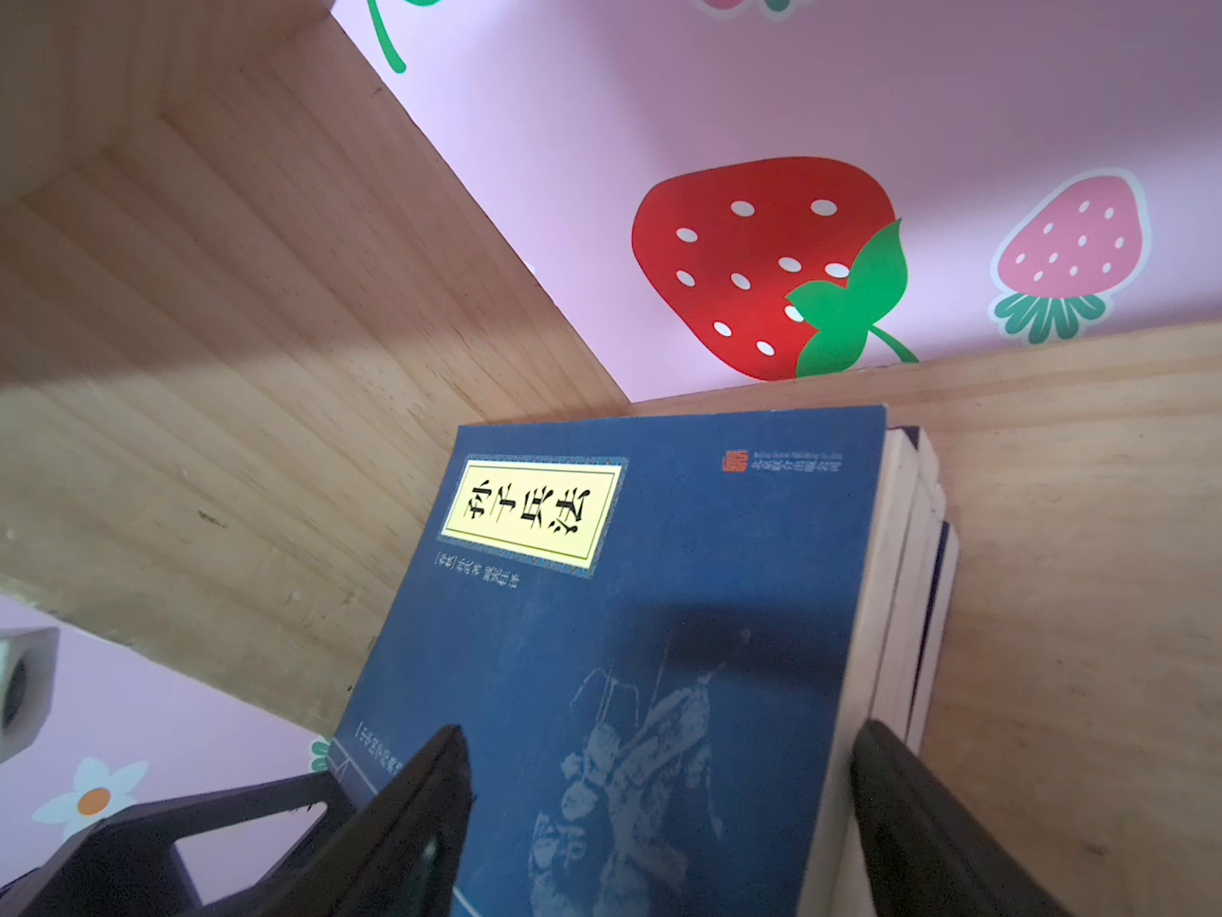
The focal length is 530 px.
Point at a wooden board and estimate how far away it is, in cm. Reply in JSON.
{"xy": [220, 336], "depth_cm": 17.3}
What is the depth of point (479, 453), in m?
0.212
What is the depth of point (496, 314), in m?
0.248
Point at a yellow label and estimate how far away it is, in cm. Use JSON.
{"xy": [531, 508], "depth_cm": 17.7}
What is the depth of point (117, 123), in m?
0.149
